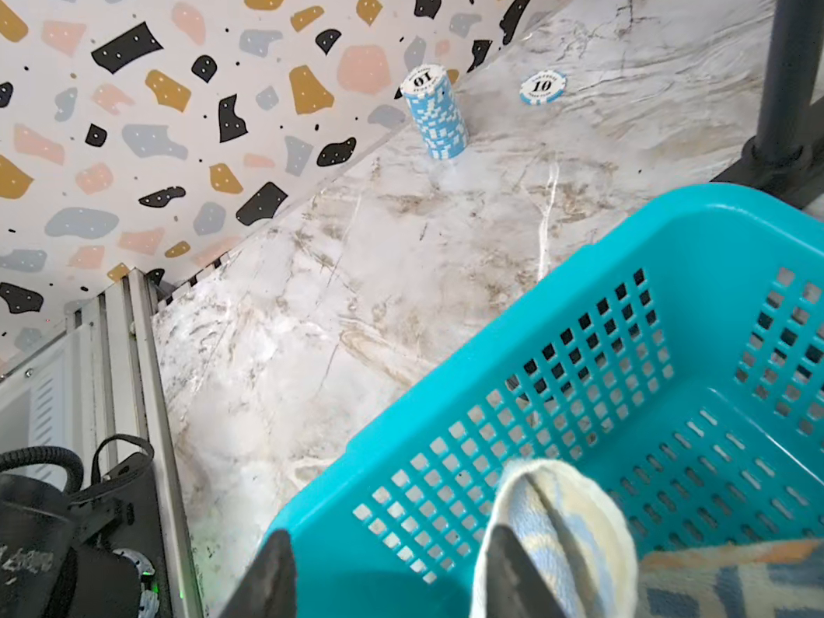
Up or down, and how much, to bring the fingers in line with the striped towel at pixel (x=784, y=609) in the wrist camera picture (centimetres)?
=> 9.8cm down
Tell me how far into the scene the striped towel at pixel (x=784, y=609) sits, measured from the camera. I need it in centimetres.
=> approximately 18.4cm
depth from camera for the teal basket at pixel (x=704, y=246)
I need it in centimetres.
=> approximately 23.3cm
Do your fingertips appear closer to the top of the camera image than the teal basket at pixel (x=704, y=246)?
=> no
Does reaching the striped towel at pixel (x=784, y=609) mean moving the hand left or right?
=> right
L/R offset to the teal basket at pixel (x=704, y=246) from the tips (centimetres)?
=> 13.8cm to the right
